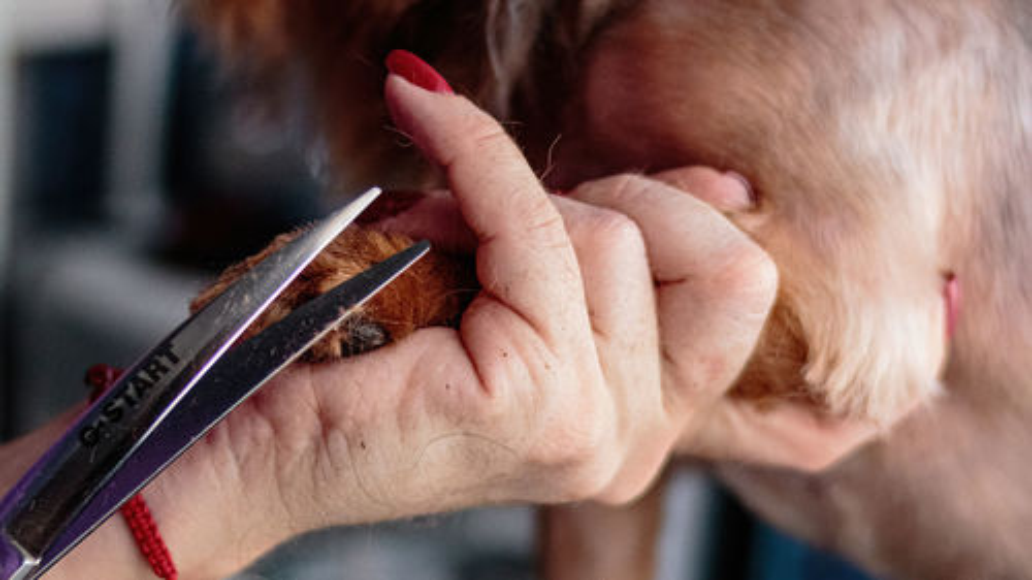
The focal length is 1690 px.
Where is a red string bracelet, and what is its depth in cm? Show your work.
Position in the image: (137, 502)
Edge pixels: (95, 366), (162, 576)
Apparent size = √((162 − 95)² + (576 − 366)²) = 220 px
Real size ≈ 5.8 cm
Depth = focal length × real size / apparent size = 1690 × 5.8 / 220 = 44.6 cm
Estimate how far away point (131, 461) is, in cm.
41.1
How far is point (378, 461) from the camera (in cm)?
45.1
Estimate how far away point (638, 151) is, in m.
0.53
